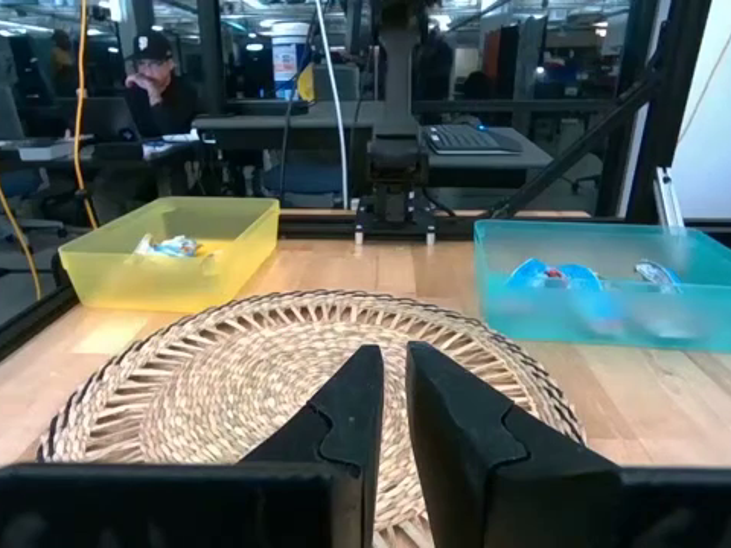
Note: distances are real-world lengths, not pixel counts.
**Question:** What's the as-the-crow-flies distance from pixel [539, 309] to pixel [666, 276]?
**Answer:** 0.228 m

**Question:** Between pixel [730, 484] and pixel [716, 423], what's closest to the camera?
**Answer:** pixel [730, 484]

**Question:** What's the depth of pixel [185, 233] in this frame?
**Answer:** 0.755 m

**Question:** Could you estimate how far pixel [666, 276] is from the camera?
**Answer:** 0.577 m

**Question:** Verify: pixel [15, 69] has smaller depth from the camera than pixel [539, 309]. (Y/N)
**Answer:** N

